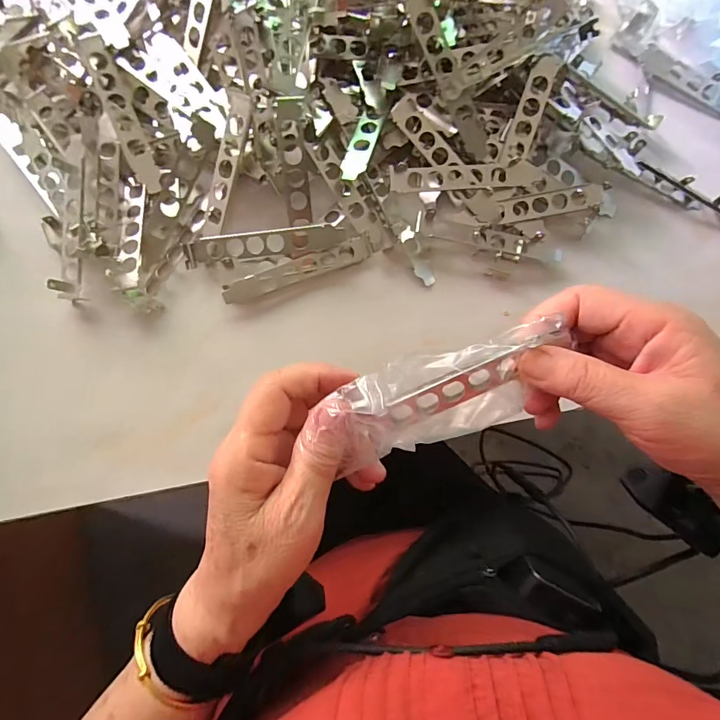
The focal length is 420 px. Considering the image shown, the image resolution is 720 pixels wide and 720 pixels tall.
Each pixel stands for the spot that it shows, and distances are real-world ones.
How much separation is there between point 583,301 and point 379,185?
19.0cm

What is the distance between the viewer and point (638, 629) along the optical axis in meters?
0.317

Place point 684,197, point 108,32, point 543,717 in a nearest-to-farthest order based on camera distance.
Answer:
point 543,717, point 108,32, point 684,197

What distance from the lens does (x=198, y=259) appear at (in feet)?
1.065

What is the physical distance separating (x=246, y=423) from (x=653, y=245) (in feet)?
1.173

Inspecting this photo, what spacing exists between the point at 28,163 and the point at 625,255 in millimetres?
485

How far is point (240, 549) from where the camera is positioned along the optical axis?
20.5 centimetres

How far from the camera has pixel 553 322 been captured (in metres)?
0.222

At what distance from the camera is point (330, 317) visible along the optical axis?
0.330 m

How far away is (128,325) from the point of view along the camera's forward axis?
1.046ft

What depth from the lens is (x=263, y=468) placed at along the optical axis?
0.211 meters

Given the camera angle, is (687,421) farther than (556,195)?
No

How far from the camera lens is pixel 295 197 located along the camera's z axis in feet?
1.018

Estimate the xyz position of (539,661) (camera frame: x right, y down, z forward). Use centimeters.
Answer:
(8.8, 14.7, 20.3)

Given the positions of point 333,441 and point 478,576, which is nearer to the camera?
point 333,441

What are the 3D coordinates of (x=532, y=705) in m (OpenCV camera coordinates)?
(0.075, 0.149, 0.180)

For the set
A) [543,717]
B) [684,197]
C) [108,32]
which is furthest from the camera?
[684,197]

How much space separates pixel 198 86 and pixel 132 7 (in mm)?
78

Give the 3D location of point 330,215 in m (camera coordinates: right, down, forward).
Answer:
(-0.024, -0.117, 0.337)

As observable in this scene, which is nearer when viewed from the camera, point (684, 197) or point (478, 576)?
point (478, 576)

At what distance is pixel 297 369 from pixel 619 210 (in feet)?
1.043

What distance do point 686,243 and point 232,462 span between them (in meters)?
0.396

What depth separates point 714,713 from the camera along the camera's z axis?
0.179m
